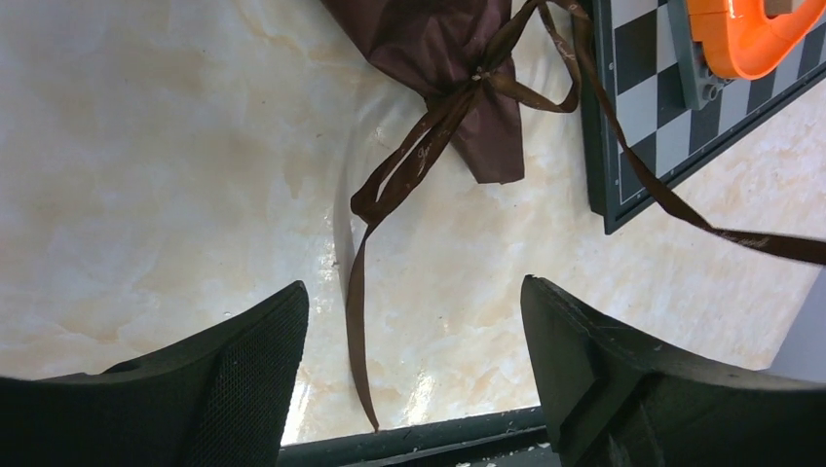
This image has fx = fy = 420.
What's the approach distance from the fingertips to the chessboard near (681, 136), in meters? Reply in plain English.
Answer: Looking down the gripper's axis, the fingertips are behind the chessboard by 0.147 m.
In order to align with the chessboard, should the arm translate left or right? Reply in plain English.
Answer: Relative to the gripper, the chessboard is on the right.
